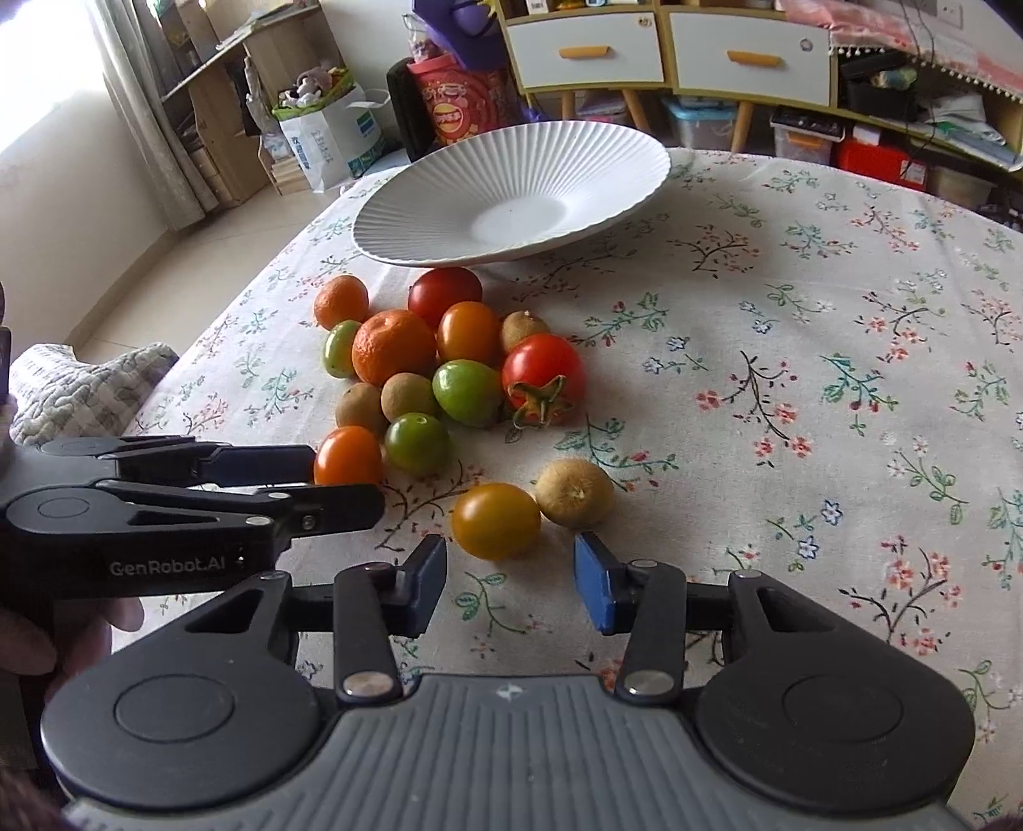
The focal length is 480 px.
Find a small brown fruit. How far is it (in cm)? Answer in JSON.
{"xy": [573, 489], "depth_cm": 15.4}
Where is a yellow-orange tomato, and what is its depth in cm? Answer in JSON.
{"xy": [470, 327], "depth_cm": 21.2}
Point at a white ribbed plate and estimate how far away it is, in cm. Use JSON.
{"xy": [531, 188], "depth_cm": 31.3}
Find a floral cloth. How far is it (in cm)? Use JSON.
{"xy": [800, 344], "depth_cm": 18.8}
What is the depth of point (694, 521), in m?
0.159
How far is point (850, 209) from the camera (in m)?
0.241
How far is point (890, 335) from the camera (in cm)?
17.7
